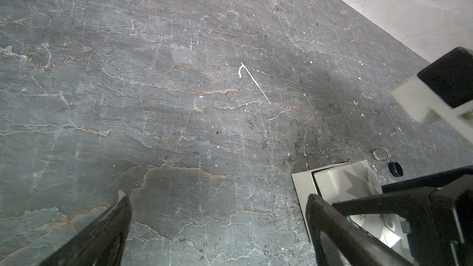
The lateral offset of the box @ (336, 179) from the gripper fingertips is 11.8 centimeters to the right.
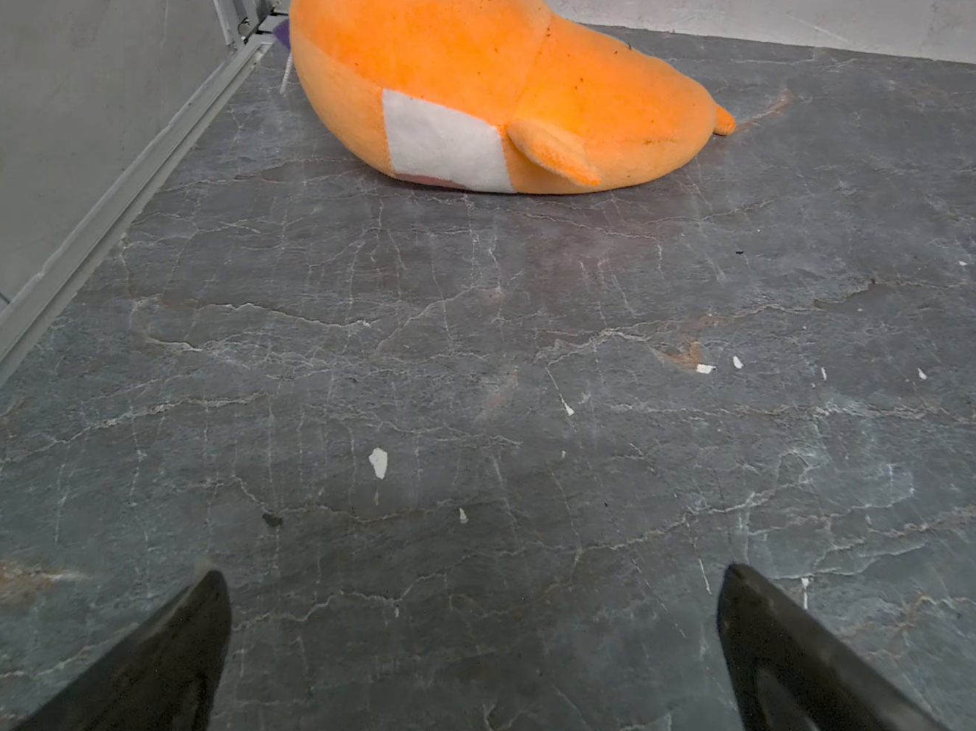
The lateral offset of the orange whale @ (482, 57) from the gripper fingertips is 0.3 centimeters to the right.
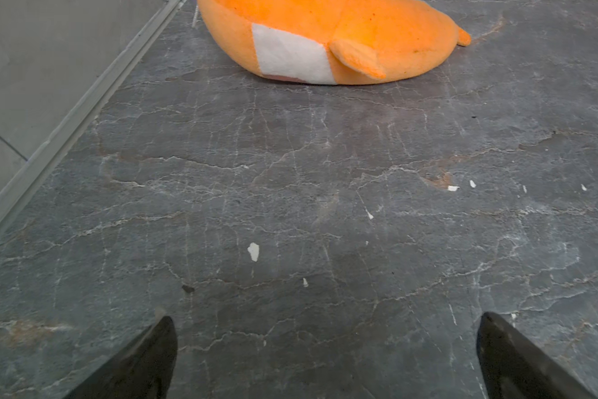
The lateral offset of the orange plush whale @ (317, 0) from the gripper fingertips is 0.6 centimeters to the left.
